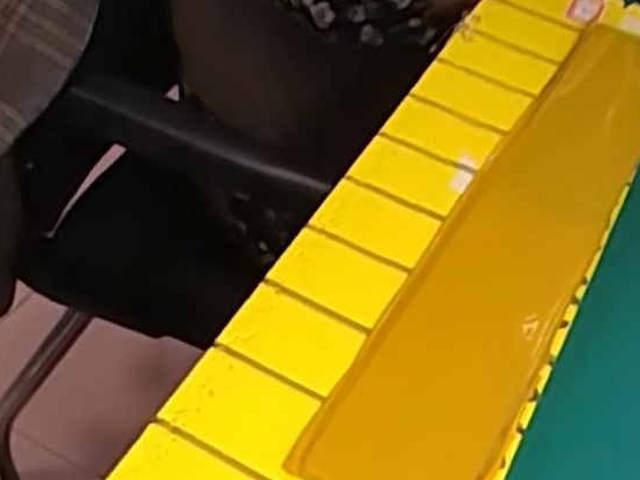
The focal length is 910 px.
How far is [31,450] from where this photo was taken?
112.7cm

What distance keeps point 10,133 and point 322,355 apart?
0.41 m

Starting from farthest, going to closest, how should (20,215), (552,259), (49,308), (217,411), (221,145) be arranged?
(49,308) → (20,215) → (221,145) → (552,259) → (217,411)

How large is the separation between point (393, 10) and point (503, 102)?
15.2 cm

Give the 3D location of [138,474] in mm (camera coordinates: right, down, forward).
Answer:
(-45, 58, 219)

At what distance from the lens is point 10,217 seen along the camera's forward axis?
64.3cm

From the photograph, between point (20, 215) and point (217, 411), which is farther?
point (20, 215)

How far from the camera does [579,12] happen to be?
1.416ft

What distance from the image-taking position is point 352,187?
0.32 meters

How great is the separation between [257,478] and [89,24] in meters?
0.43

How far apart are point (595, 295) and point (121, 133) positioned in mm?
353

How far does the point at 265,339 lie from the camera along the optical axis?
265 millimetres

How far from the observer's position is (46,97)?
1.912 feet

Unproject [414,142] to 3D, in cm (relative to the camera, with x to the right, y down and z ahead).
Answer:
(3.5, -3.5, 34.3)

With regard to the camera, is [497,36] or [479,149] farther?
[497,36]

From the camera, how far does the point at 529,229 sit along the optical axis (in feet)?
1.00

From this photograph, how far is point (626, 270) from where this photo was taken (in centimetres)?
34.2

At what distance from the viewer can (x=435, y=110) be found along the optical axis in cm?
35.9

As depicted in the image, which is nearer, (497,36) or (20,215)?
(497,36)

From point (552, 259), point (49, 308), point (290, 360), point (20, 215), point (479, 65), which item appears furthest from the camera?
point (49, 308)

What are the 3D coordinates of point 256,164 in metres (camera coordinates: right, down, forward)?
(-0.040, -0.047, 0.577)

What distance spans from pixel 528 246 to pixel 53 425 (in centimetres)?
96.0

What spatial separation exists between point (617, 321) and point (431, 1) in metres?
0.23
